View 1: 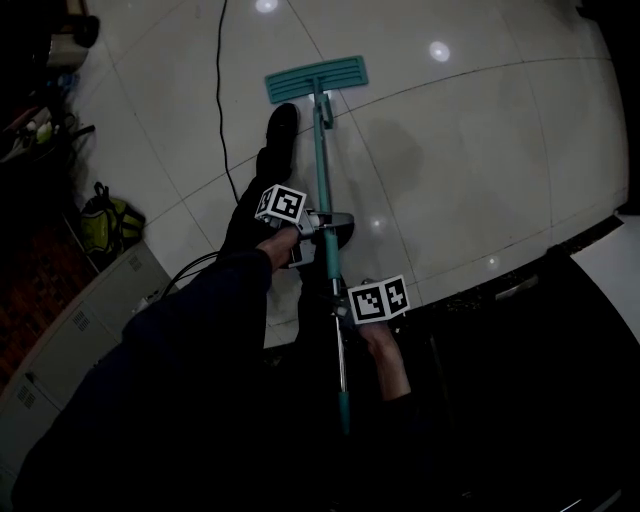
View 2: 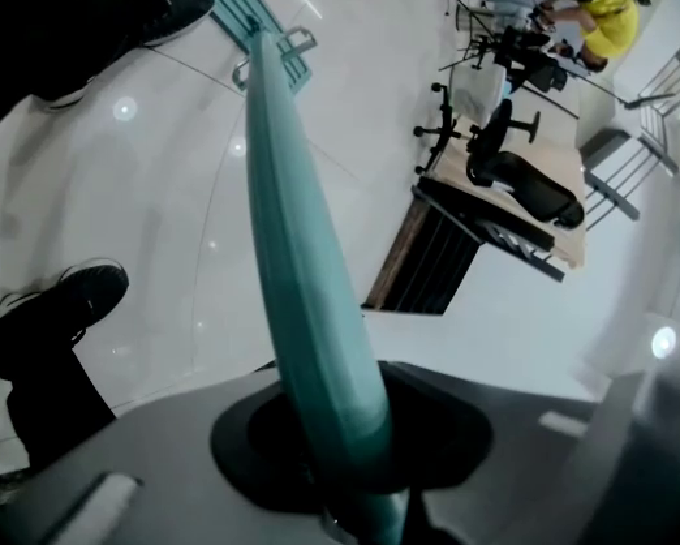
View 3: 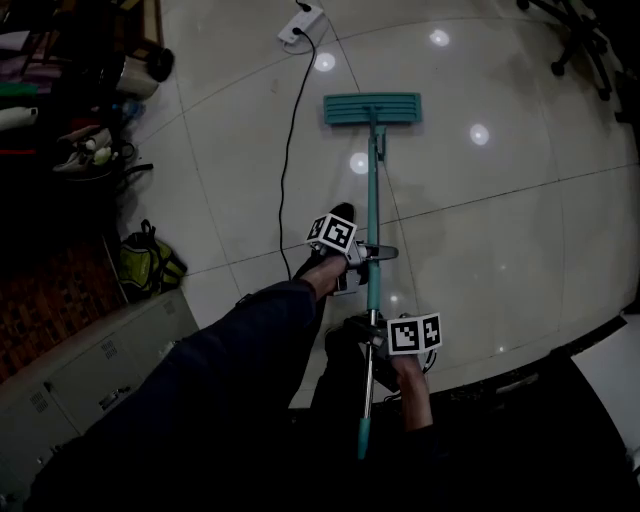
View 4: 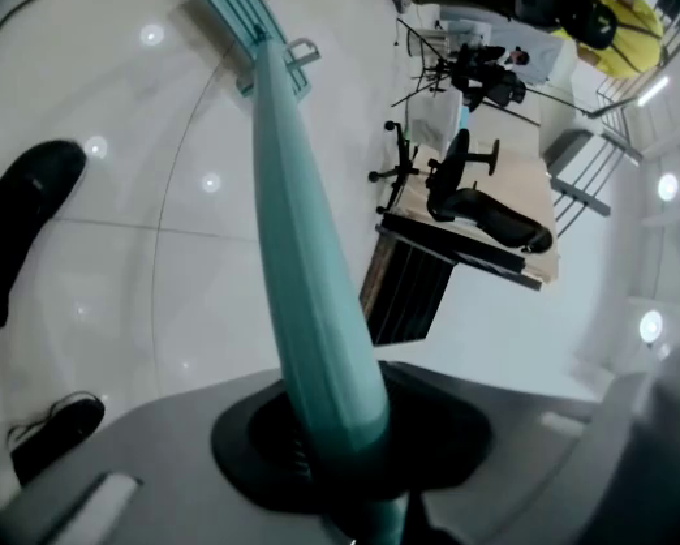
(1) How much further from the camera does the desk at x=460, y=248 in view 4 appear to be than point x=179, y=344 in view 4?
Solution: about 103 centimetres
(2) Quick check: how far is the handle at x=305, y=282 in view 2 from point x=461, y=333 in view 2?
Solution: about 324 centimetres
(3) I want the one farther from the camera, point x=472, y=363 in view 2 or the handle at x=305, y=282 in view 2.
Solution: point x=472, y=363 in view 2
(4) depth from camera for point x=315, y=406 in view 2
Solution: about 6 centimetres
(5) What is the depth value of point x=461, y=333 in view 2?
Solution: about 259 centimetres
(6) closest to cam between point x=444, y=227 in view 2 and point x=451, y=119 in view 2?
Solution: point x=451, y=119 in view 2
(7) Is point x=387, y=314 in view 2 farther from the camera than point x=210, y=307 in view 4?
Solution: yes
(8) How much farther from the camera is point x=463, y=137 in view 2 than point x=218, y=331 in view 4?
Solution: 57 centimetres
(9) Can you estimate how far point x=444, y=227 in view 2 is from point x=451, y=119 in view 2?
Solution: about 107 centimetres
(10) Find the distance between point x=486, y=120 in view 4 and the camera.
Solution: about 206 centimetres
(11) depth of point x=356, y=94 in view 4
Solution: about 69 centimetres
